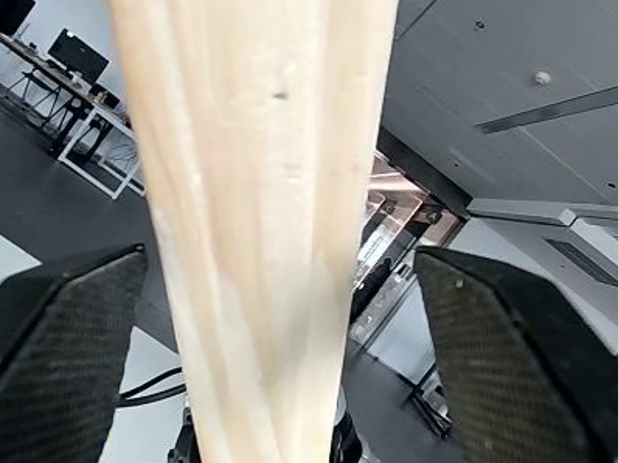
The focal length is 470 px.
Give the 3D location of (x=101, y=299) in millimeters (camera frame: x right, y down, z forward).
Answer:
(-36, 12, 79)

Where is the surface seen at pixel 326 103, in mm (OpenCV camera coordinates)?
(3, -22, 80)

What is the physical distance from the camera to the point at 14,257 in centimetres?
67.4

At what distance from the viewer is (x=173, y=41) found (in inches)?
2.72

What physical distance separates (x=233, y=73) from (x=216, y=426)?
89 mm

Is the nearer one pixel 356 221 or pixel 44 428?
pixel 44 428

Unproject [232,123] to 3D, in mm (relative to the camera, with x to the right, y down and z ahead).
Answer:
(-13, -18, 76)

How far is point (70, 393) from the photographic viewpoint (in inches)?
2.66

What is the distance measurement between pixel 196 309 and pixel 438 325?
48 mm

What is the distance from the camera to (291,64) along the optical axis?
7.5 centimetres

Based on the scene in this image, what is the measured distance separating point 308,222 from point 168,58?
0.127ft

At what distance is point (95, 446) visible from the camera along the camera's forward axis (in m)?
0.076

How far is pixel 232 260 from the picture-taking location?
9.0 cm

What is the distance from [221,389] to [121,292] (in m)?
0.037

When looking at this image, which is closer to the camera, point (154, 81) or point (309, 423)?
point (154, 81)

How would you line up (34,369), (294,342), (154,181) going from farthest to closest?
(294,342), (154,181), (34,369)

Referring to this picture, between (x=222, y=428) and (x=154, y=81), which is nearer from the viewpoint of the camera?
(x=154, y=81)

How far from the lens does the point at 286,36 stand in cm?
7.2

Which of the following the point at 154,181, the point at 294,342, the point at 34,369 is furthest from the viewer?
the point at 294,342

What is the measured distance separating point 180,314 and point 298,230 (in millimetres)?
33

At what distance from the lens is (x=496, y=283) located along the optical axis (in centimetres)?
7.2

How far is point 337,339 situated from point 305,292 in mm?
21

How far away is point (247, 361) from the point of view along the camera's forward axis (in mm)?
104
